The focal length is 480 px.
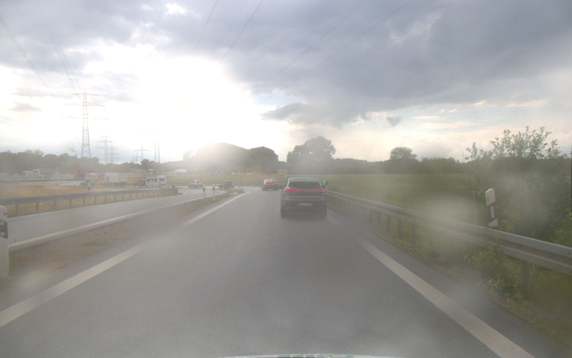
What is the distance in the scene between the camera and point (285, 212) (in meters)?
17.3

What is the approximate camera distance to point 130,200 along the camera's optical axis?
36607mm

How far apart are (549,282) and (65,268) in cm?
771

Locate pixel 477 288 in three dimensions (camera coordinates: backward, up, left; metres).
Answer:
(-7.18, -1.60, -2.79)

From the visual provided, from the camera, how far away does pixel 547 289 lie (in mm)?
6852

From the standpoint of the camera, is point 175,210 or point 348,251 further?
point 175,210

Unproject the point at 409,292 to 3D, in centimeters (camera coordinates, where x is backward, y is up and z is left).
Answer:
(-636, -146, -157)

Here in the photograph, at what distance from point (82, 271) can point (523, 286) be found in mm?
6561

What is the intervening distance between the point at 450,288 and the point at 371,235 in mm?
6115

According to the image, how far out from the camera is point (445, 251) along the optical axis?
8571 millimetres

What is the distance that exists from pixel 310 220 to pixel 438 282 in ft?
33.9

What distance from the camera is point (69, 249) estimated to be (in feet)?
34.7

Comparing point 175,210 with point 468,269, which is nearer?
point 468,269

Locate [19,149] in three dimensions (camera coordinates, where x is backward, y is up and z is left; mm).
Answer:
(-7478, 388, 4216)

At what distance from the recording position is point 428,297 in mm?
6287

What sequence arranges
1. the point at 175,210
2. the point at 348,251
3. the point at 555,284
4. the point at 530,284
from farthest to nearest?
the point at 175,210 > the point at 348,251 > the point at 555,284 > the point at 530,284

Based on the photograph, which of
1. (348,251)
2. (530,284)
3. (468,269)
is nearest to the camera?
(530,284)

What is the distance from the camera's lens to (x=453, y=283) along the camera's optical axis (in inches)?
288

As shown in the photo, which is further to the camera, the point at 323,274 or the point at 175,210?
the point at 175,210

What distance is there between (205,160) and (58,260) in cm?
2395

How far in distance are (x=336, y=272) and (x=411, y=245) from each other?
3.95 m

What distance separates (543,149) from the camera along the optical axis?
13.0 meters

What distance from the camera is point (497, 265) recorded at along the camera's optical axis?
341 inches
